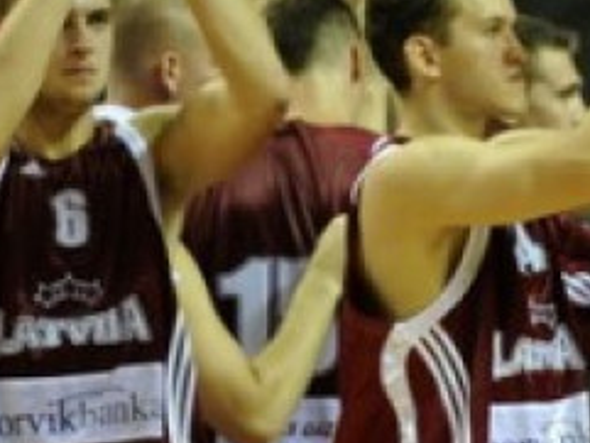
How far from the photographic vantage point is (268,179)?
1387cm

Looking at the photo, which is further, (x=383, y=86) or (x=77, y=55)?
(x=383, y=86)

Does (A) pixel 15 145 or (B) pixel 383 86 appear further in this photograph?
(B) pixel 383 86

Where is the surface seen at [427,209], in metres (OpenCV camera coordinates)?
(0.24, -0.02, 11.61)

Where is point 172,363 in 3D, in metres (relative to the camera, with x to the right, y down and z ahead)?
(-0.24, 0.28, 12.48)

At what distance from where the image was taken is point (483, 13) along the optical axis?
12248 millimetres

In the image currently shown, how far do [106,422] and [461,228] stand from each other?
0.85 meters

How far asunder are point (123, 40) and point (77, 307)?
7.03 feet

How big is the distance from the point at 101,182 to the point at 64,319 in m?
0.28

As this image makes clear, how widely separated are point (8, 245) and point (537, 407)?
1.10 metres

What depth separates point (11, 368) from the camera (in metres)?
12.3

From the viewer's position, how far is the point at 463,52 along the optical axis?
1223 cm

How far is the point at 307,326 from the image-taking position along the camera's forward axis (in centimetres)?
1279

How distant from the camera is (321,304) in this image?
12839mm

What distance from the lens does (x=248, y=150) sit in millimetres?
12211

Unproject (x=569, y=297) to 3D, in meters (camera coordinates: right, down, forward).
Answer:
(0.57, 0.16, 13.36)

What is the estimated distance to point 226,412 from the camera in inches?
497

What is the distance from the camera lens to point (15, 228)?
12.3m

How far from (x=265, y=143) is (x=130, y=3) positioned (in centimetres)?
82

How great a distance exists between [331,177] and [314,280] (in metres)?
0.96
